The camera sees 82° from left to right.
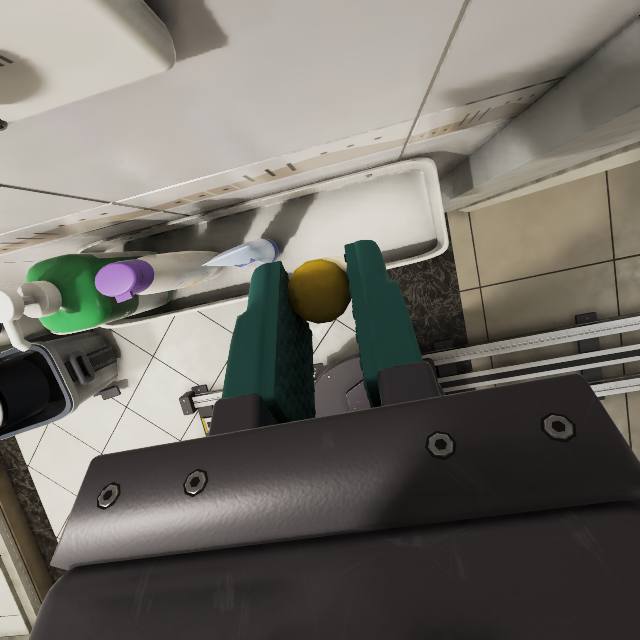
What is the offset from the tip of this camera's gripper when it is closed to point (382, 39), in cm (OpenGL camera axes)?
(2.3, 10.6, -2.0)

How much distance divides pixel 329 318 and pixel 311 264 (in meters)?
0.017

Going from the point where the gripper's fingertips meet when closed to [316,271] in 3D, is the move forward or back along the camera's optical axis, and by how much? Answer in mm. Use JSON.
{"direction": "back", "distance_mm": 18}

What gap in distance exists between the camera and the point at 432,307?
4.043 ft

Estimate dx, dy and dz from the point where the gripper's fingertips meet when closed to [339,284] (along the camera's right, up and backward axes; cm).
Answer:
(0.4, 0.2, 1.8)

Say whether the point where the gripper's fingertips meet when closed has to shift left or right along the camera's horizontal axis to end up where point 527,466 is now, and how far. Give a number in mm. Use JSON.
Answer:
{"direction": "right", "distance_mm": 28}

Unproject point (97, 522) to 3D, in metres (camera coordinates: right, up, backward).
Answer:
(-0.040, -0.036, -0.066)

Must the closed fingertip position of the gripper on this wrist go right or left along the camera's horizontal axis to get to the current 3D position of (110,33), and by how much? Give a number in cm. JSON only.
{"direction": "left", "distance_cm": 5.4}

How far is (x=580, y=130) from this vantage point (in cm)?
24.2

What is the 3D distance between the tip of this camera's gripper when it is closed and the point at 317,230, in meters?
0.340

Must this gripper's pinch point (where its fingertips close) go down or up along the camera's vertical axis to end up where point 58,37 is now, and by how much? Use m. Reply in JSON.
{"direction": "up", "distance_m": 0.059}

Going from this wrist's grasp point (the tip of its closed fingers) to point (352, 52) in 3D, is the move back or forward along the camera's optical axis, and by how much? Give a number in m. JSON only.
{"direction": "forward", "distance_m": 0.025}

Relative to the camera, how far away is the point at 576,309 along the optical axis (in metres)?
1.182

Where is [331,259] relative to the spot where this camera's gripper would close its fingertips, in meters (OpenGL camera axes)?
(0.002, 0.011, 0.006)

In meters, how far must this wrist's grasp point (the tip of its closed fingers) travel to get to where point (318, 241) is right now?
0.339

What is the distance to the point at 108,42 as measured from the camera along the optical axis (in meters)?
0.095

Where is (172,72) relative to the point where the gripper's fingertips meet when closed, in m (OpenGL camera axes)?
(-0.058, 0.085, -0.009)

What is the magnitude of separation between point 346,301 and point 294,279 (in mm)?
17

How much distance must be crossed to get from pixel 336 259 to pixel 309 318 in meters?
0.030

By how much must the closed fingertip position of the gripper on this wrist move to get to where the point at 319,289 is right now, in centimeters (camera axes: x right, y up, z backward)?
(-0.2, 0.0, 1.7)
